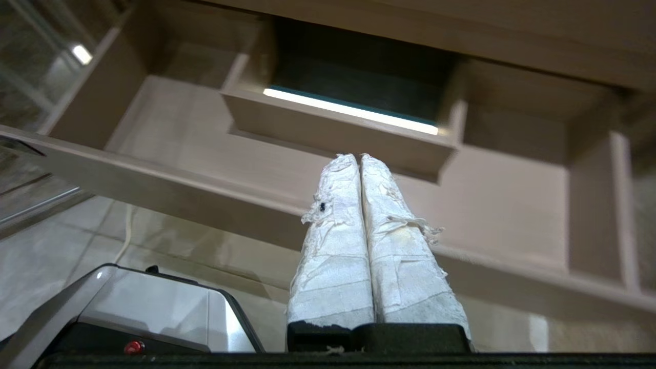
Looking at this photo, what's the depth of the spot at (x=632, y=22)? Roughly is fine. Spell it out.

Four hundred twelve millimetres.

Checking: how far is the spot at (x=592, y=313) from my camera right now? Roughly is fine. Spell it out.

Four hundred sixteen millimetres.

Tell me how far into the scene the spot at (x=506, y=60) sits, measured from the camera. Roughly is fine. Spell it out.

Five hundred fifteen millimetres.

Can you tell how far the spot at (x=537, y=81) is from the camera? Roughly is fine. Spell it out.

Five hundred seventy-three millimetres.

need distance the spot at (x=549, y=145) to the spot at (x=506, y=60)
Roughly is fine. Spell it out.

Two hundred thirty millimetres.

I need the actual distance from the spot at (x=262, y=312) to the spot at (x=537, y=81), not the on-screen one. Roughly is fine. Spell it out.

Seven hundred four millimetres.

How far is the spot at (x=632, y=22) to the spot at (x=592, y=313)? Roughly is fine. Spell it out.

Three hundred sixty-eight millimetres.

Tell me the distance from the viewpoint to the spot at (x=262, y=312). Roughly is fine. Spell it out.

Seven hundred twenty-eight millimetres.

